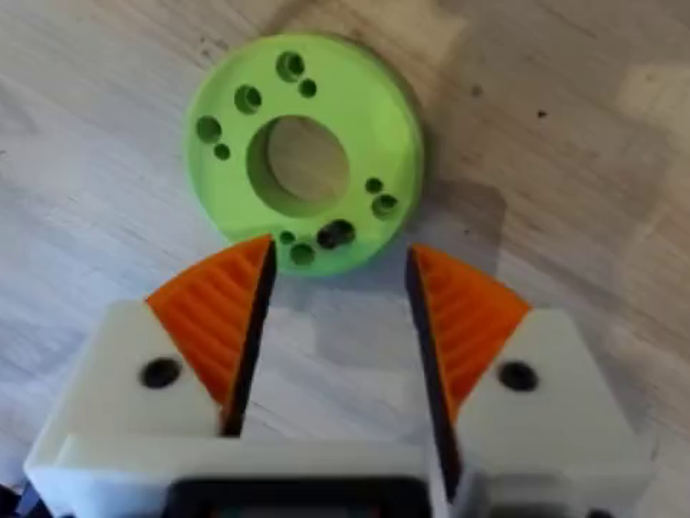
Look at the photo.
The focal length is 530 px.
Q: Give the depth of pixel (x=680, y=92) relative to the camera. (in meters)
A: 0.177 meters
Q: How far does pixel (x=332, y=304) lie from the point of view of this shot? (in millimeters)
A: 235 millimeters
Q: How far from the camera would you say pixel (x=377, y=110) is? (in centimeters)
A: 17.6 centimeters
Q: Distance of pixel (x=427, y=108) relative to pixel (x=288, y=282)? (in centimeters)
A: 9.6 centimeters
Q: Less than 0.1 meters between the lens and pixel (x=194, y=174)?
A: no
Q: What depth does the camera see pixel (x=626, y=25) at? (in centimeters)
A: 17.1 centimeters
